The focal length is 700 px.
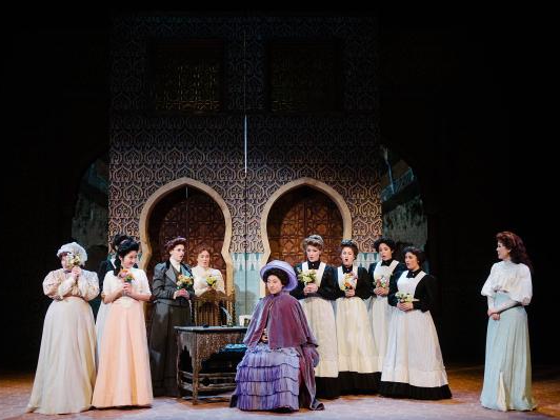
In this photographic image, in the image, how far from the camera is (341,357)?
8.07 metres

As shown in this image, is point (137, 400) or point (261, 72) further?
point (261, 72)

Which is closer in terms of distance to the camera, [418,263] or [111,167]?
[418,263]

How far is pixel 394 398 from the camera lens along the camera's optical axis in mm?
7593

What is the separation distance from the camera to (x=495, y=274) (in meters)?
7.21

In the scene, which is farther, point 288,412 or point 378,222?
point 378,222

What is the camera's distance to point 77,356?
670cm

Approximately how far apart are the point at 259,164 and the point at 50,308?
3806 millimetres

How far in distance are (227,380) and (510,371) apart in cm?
291

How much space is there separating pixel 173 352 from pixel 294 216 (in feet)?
9.65

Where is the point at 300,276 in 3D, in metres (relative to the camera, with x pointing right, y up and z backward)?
(0.23, -0.74, -7.84)

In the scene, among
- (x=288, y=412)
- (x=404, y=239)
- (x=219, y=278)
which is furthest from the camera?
(x=404, y=239)

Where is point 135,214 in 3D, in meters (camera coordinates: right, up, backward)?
(-1.95, -0.06, -9.45)

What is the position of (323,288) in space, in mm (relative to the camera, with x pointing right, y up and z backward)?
(497, -898, -8016)

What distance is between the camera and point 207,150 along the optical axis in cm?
969

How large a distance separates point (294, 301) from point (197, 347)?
1.13 metres

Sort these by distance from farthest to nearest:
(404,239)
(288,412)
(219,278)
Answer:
(404,239), (219,278), (288,412)

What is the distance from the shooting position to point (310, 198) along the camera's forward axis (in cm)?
1009

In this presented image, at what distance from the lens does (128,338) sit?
6908mm

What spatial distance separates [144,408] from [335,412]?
1869 millimetres

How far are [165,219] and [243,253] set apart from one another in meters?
1.29

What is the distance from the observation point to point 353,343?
26.5 feet

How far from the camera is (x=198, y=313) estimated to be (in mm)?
8322
